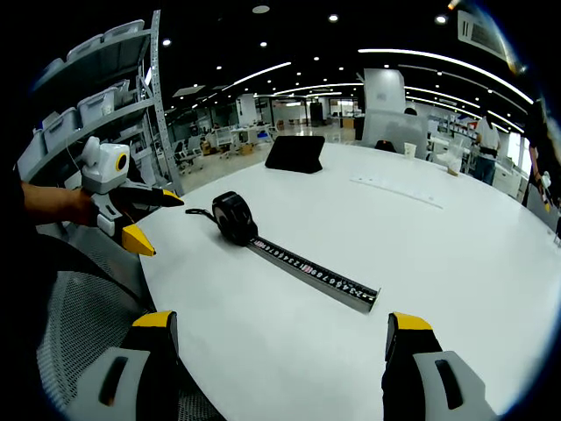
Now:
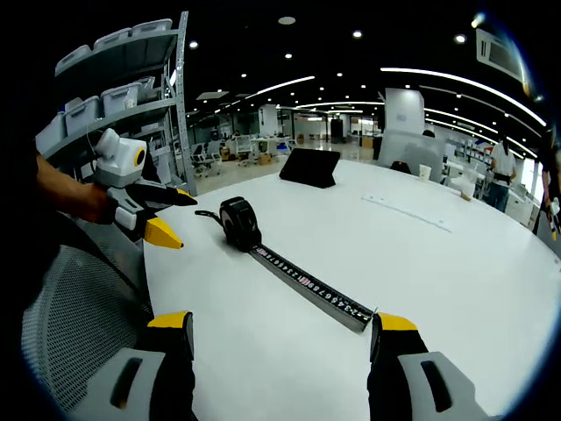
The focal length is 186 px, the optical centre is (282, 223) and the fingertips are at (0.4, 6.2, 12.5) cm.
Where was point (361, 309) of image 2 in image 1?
[365, 290]
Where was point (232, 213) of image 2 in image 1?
[226, 209]
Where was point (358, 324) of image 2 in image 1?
[365, 305]
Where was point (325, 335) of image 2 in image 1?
[333, 319]
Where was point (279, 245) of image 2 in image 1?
[275, 235]
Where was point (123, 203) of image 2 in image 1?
[103, 210]
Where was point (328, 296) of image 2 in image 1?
[332, 280]
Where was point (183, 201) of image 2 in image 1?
[169, 202]
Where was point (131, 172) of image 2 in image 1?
[113, 177]
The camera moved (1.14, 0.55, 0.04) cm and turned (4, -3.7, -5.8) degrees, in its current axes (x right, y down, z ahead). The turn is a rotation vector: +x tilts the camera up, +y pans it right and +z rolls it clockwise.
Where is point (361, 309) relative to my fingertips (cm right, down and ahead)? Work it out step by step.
In image 1: (365, 290)
Lens distortion: too large to triangulate
Depth by eye ≈ 18.4 cm
Right of the camera ≈ 9.1 cm
Down from the camera ≈ 9.9 cm
Offset = (right, down, depth) - fingertips = (9.1, 9.9, 18.4) - (0.4, 6.2, 12.5) = (8.7, 3.7, 5.9) cm
If I closed now, would that point be between the fingertips? no
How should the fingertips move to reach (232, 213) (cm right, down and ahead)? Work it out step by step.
In image 1: (226, 209)
Lens distortion: small
Without the rotation = (226, 209) rotated by (-4, 3.7, 5.8) degrees = (240, 217)
Shift in x = 240 - 232 = 8 px, too small to triangulate
Depth by eye ≈ 30.8 cm
Right of the camera ≈ -8.5 cm
Down from the camera ≈ -1.7 cm
Offset = (right, down, depth) - fingertips = (-8.5, -1.7, 30.8) - (0.4, 6.2, 12.5) = (-8.9, -7.9, 18.3) cm
If I closed now, would that point be between the fingertips? no
